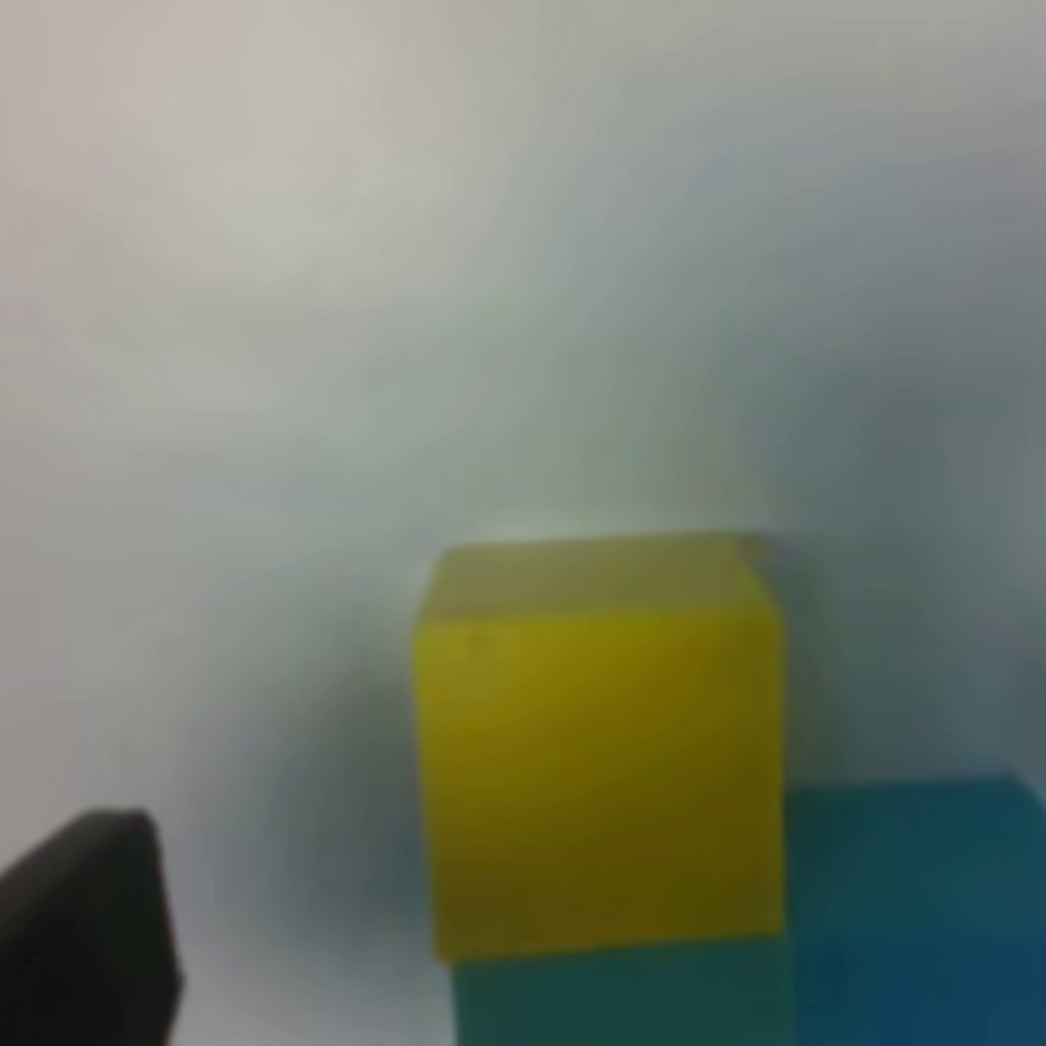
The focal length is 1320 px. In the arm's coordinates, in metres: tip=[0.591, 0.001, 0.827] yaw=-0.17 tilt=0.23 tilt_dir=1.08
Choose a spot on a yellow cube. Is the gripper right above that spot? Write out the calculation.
Yellow cube: at (600, 676)
Where the gripper would land: (599, 758)
Gap right in the image ≈ -0.001 m
Gap up in the image ≈ 0.009 m
Image right, in the arm's axes = (cos(yaw), sin(yaw)) = (cos(-0.17), sin(-0.17)) = (0.986, -0.169)
Image up, in the arm's axes = (-sin(yaw), cos(yaw)) = (0.169, 0.986)
Move = gap right × image right + gap up × image up = -0.001 × (0.986, -0.169) + 0.009 × (0.169, 0.986) = (0.001, 0.009) m
New position = tip + move = (0.591, 0.001) + (0.001, 0.009) = (0.592, 0.010) m
Length of the move = √(0.001² + 0.009²) = 0.009 m
Lined up (within 0.02 m)? 0.009 < 0.02, so yes
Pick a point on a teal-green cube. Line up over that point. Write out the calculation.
Teal-green cube: at (720, 992)
Where the gripper would land: (599, 758)
Gap right in the image ≈ 0.014 m
Gap up in the image ≈ -0.029 m
Image right, in the arm's axes = (cos(yaw), sin(yaw)) = (cos(-0.17), sin(-0.17)) = (0.986, -0.169)
Image up, in the arm's axes = (-sin(yaw), cos(yaw)) = (0.169, 0.986)
Move = gap right × image right + gap up × image up = 0.014 × (0.986, -0.169) + (-0.029) × (0.169, 0.986) = (0.009, -0.031) m
New position = tip + move = (0.591, 0.001) + (0.009, -0.031) = (0.600, -0.030) m
Length of the move = √(0.009² + (-0.031)²) = 0.032 m
Lined up before the move (within 0.02 m)? 0.032 ≥ 0.02, so no
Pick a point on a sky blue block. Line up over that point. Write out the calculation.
Sky blue block: at (953, 925)
Where the gripper would land: (599, 758)
Gap right in the image ≈ 0.043 m
Gap up in the image ≈ -0.023 m
Image right, in the arm's axes = (cos(yaw), sin(yaw)) = (cos(-0.17), sin(-0.17)) = (0.986, -0.169)
Image up, in the arm's axes = (-sin(yaw), cos(yaw)) = (0.169, 0.986)
Move = gap right × image right + gap up × image up = 0.043 × (0.986, -0.169) + (-0.023) × (0.169, 0.986) = (0.039, -0.030) m
New position = tip + move = (0.591, 0.001) + (0.039, -0.030) = (0.630, -0.029) m
Length of the move = √(0.039² + (-0.030)²) = 0.049 m
Lined up before the move (within 0.02 m)? 0.049 ≥ 0.02, so no
